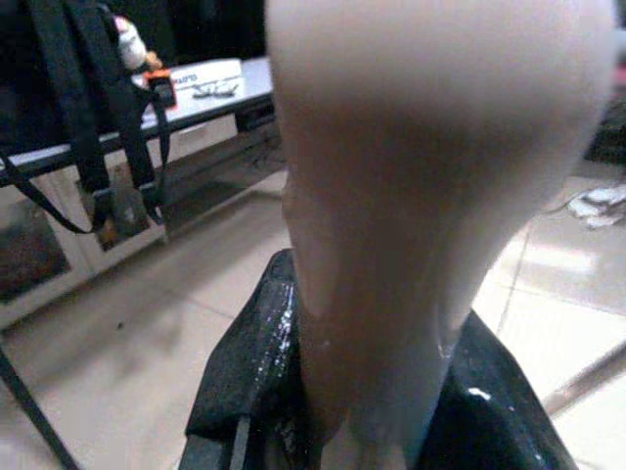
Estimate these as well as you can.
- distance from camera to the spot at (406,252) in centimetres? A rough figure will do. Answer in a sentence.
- The distance between the lens and the spot at (406,252) is 5 cm.
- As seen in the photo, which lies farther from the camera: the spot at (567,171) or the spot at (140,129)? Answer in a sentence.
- When the spot at (567,171) and the spot at (140,129) are compared by camera distance, the farther is the spot at (140,129).
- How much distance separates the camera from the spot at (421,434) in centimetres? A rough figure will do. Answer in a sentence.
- Relative to the camera, the spot at (421,434) sits at a depth of 6 cm.
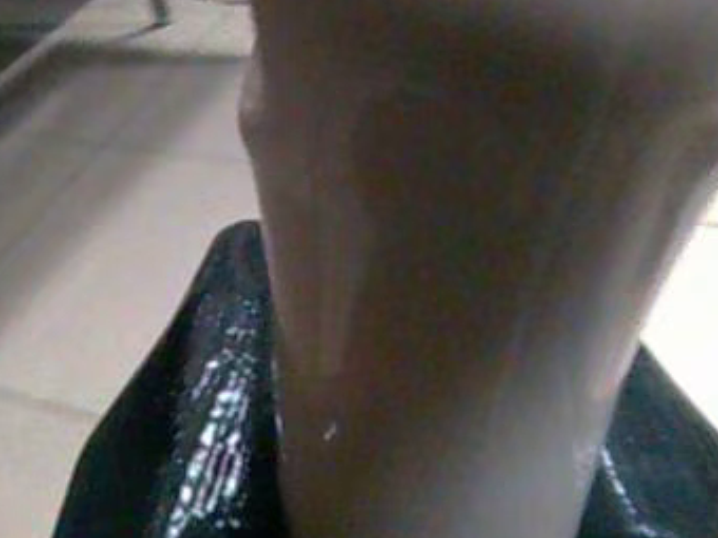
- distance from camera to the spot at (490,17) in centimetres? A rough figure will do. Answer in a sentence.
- The distance between the lens and the spot at (490,17) is 5 cm.
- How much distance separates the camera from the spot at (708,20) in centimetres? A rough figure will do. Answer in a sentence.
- Relative to the camera, the spot at (708,20) sits at a depth of 5 cm.
